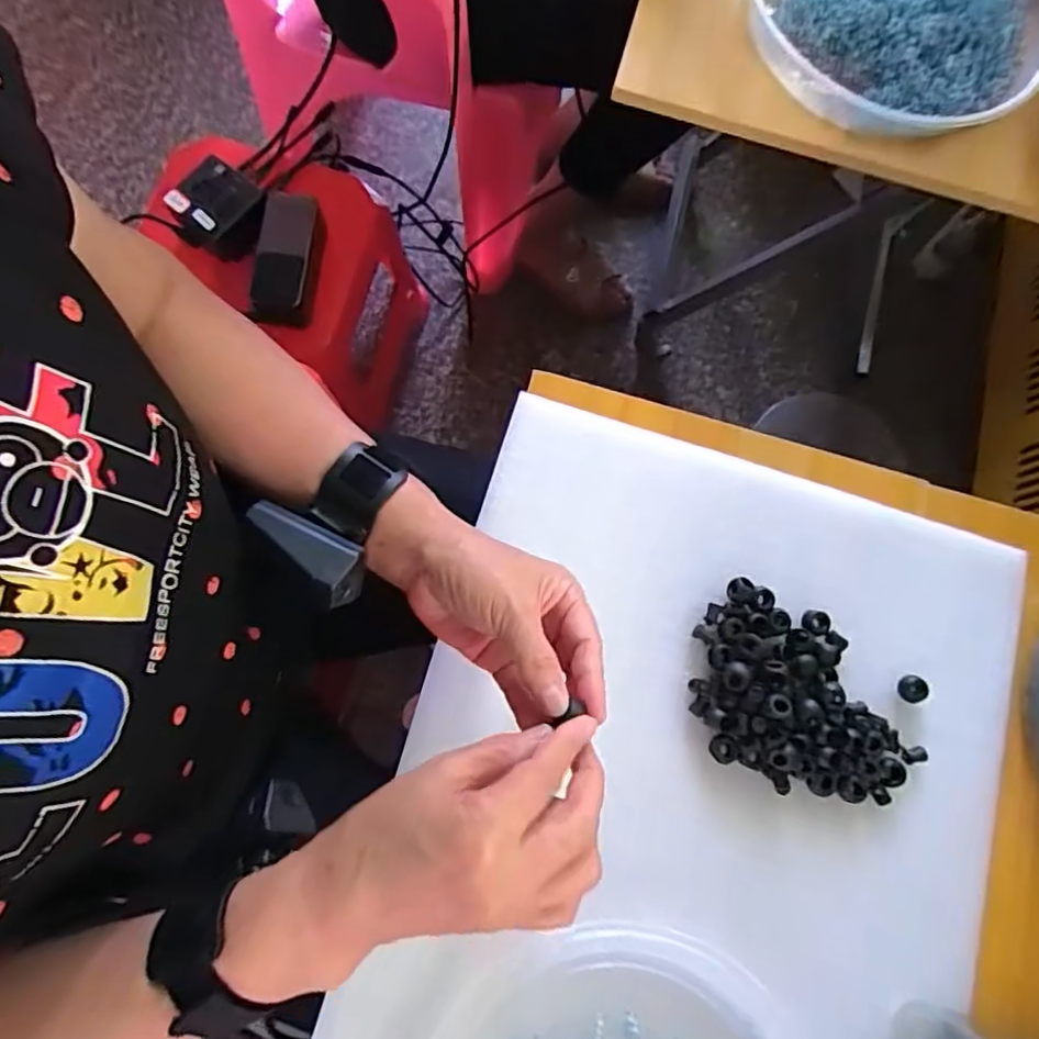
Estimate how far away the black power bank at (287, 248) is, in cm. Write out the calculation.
Edges: (293, 194), (273, 320)
True size ≈ 14.5 cm
Size in the image = √((293 − 273)² + (320 − 194)²) = 128 px
Focal length ≈ 650 px
Distance = focal length × true size / size in the image = 650 × 14.5 / 128 = 73.6 cm
